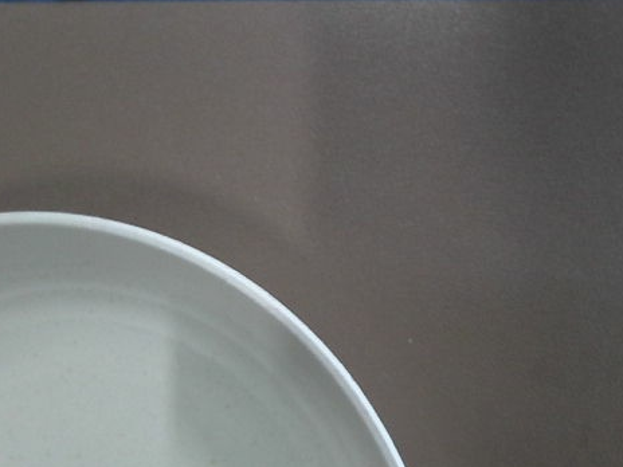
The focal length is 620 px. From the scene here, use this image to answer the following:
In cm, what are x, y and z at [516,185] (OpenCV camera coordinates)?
(5.5, -1.3, 16.2)

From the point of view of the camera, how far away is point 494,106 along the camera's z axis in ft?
0.539

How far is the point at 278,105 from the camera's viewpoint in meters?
0.175

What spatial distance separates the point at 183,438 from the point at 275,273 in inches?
2.06

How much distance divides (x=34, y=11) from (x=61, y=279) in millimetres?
80

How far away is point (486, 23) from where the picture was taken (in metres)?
0.165

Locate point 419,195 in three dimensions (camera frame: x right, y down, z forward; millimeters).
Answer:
(29, -10, 167)

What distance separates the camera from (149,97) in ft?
0.597

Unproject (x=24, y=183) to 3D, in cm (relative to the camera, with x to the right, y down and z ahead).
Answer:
(-8.4, -1.5, 18.8)

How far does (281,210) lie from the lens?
17.4 centimetres

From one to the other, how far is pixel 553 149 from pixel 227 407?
0.368ft

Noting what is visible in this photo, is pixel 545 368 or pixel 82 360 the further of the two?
pixel 82 360

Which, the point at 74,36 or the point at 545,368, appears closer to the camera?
the point at 545,368

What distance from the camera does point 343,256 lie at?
17.0 centimetres

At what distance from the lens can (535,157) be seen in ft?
0.531

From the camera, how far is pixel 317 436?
0.165 m

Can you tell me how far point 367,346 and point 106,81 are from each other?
10.7 centimetres

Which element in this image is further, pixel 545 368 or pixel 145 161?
pixel 145 161

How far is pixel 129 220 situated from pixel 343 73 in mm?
74

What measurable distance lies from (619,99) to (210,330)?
0.126 m

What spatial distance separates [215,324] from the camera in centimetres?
17.1
